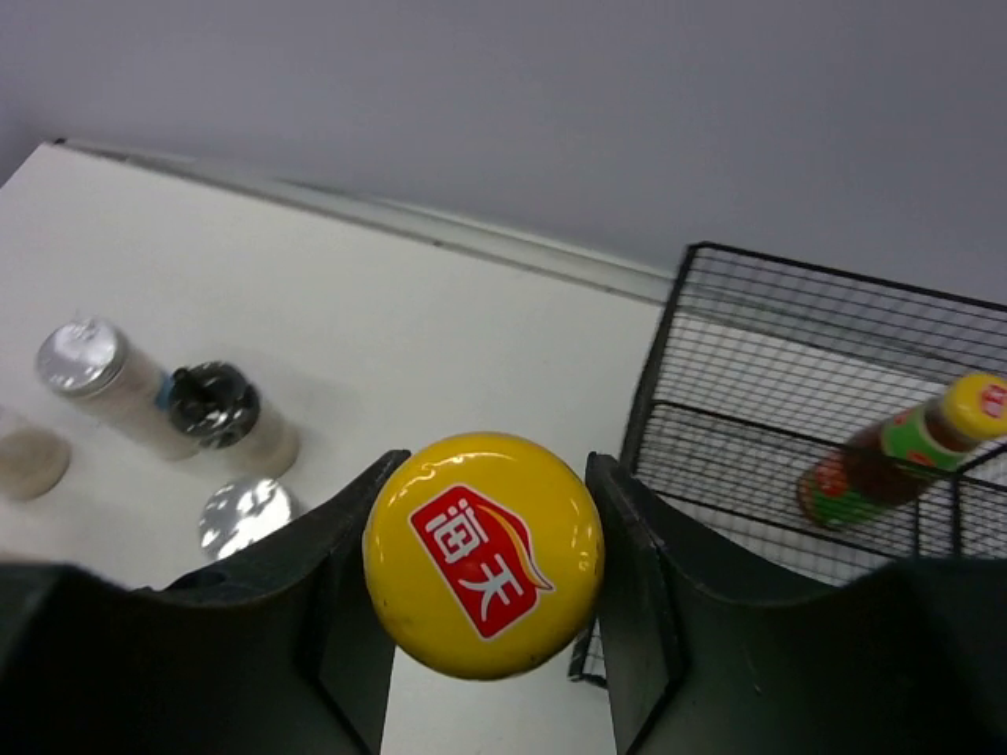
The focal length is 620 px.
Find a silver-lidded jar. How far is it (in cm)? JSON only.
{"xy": [88, 362], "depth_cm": 42.3}
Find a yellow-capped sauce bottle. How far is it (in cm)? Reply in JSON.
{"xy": [855, 483], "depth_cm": 38.0}
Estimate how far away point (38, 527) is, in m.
0.52
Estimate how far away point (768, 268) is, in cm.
55.9
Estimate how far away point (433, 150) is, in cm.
58.3
